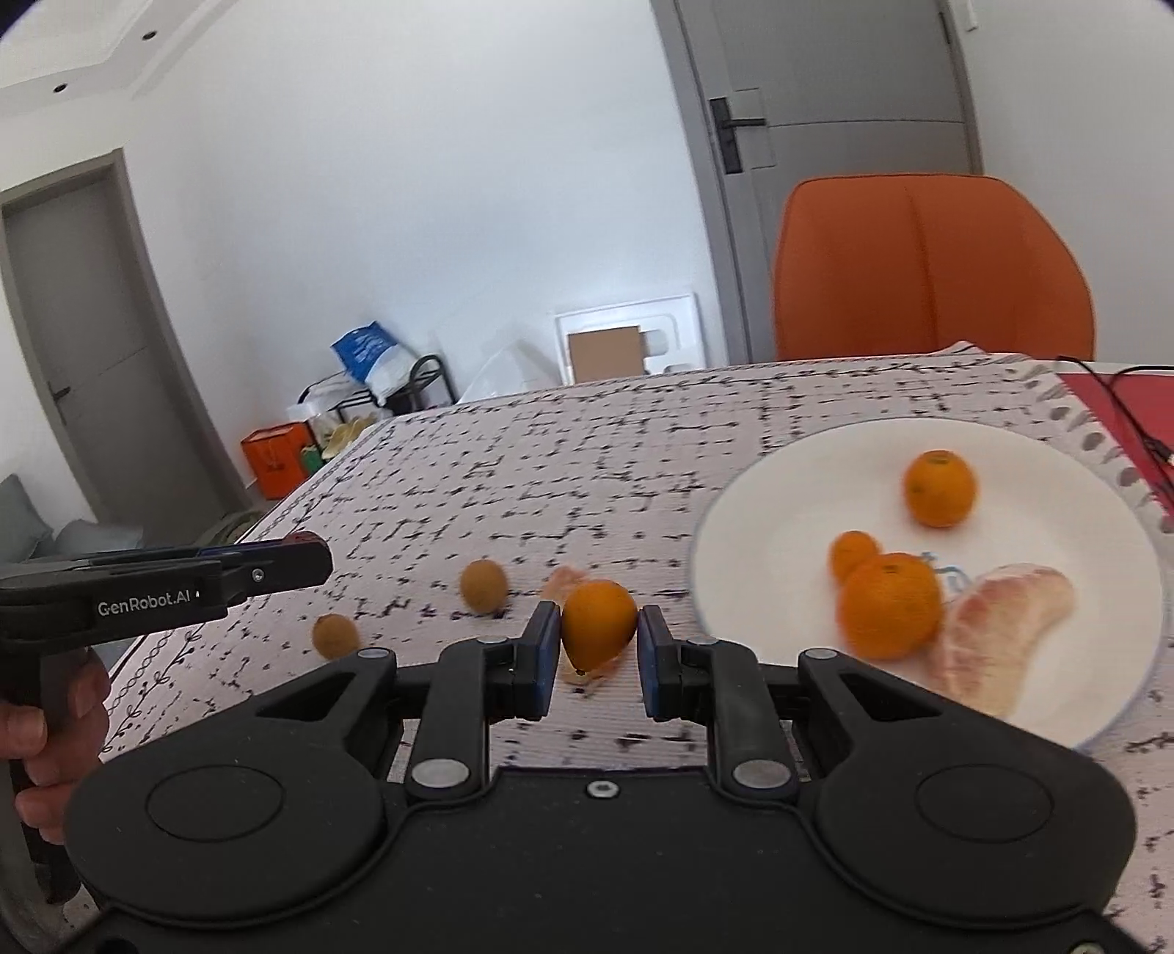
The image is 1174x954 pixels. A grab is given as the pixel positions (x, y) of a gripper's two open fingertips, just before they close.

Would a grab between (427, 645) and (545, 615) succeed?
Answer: No

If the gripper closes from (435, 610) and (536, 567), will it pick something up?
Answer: Yes

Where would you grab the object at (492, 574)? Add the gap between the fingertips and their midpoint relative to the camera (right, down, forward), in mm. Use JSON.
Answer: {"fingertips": [[447, 609], [525, 572]], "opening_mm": 45, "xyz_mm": [-60, 55, 274]}

